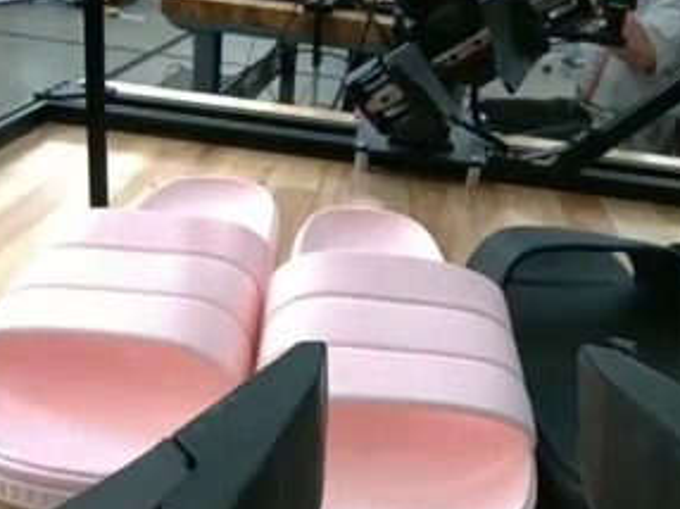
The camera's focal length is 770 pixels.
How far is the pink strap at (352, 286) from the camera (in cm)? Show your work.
Physical span ≈ 8.4 cm
Opposite edges: (271, 283), (499, 294)
Span in the image = √((499 − 271)² + (294 − 283)²) = 228 px
Distance from the camera = focal length × physical span / span in the image = 770 × 8.4 / 228 = 28.4 cm
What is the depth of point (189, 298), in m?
0.272
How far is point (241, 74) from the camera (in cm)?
213.3
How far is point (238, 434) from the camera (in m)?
0.077
